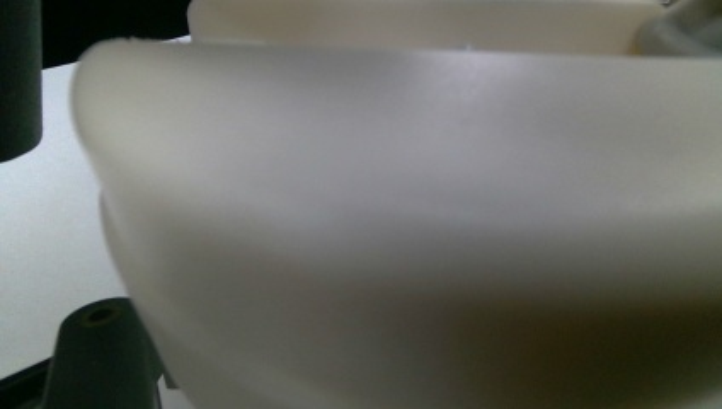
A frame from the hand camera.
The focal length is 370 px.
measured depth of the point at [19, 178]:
8 inches.
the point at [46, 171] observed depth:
9 inches.
